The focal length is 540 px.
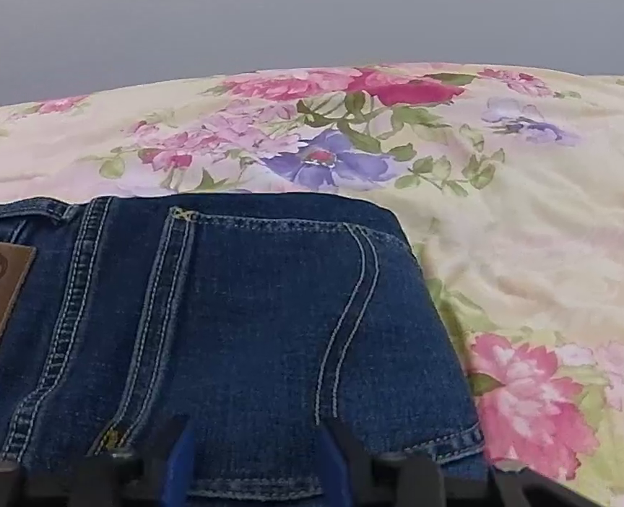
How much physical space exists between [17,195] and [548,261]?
1.286ft

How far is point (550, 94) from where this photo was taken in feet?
1.683

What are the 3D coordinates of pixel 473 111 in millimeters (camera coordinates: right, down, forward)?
(145, -128, 457)

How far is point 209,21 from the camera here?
61.21 inches

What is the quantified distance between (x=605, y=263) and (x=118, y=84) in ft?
5.573

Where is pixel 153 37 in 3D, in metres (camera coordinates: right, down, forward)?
(-0.489, -0.705, 1.585)

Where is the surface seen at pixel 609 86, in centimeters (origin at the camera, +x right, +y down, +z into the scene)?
(35.6, -20.4, 55.2)

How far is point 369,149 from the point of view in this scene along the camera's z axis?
16.33 inches

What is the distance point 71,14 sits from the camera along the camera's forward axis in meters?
1.541

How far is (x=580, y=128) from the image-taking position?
42.9 cm

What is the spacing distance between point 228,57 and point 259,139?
1305 mm

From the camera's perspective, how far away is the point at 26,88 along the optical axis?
5.495 feet

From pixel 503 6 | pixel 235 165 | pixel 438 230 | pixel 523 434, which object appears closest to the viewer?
pixel 523 434

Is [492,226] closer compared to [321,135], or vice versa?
[492,226]

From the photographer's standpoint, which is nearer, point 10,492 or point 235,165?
point 10,492

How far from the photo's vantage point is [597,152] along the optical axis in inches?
15.41

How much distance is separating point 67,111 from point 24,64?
1.359 m

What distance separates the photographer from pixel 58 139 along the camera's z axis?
49.6 cm

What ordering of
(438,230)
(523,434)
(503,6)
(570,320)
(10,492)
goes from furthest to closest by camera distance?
(503,6) > (438,230) > (570,320) > (523,434) > (10,492)

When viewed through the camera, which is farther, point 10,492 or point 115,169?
point 115,169

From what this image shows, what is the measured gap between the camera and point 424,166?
0.390m

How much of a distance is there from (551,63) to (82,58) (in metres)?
1.534

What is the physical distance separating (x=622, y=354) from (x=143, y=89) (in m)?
0.584
